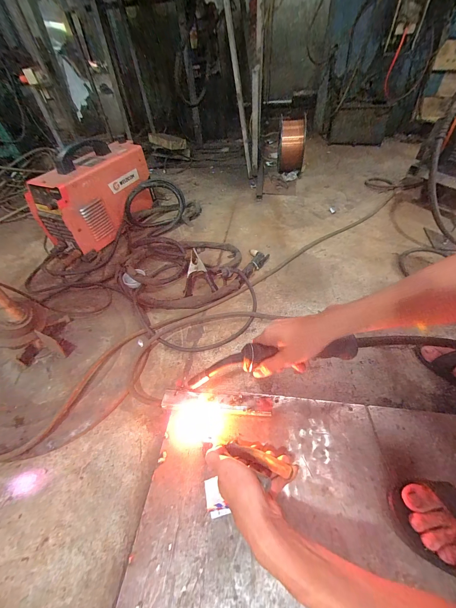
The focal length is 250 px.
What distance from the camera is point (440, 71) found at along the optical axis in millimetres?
1167

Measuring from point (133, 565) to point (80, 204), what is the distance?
0.869 meters

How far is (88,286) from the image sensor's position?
0.759 meters

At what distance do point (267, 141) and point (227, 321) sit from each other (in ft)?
4.452

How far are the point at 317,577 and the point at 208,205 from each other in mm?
1115

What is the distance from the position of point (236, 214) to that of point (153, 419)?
0.826 metres

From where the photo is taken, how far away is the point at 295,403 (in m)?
0.464

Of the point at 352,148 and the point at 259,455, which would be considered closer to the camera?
the point at 259,455

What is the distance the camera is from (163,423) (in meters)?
0.487

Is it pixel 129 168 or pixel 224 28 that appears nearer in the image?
pixel 129 168

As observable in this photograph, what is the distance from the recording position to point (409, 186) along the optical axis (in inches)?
40.88

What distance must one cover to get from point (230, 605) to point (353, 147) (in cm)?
183.5

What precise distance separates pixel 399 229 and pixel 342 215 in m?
0.202

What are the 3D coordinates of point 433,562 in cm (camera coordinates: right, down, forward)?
(26.1, 32.9, 31.4)

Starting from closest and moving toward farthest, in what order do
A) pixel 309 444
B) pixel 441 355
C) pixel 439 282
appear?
pixel 439 282
pixel 309 444
pixel 441 355

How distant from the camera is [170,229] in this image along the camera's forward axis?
0.962 m

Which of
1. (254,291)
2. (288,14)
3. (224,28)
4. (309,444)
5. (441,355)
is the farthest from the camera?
(288,14)

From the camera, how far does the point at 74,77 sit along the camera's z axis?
168.0 cm

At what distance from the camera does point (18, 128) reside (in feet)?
4.596

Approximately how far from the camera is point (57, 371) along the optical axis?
0.533 m

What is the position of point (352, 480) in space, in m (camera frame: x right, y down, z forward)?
(0.192, 0.273, 0.381)

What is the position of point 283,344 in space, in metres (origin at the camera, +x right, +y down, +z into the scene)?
(0.080, 0.058, 0.353)

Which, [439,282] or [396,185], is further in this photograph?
[396,185]
